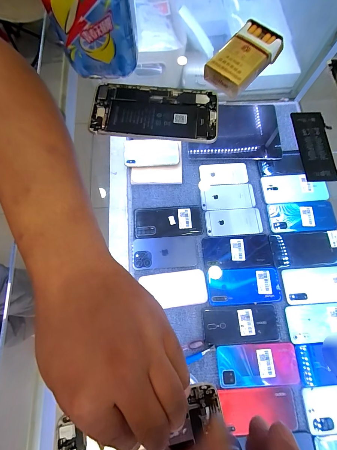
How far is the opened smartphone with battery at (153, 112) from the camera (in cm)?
26.4
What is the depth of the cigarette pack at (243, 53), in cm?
27.3
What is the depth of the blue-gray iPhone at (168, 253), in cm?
48.9
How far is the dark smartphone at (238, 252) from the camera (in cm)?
49.2
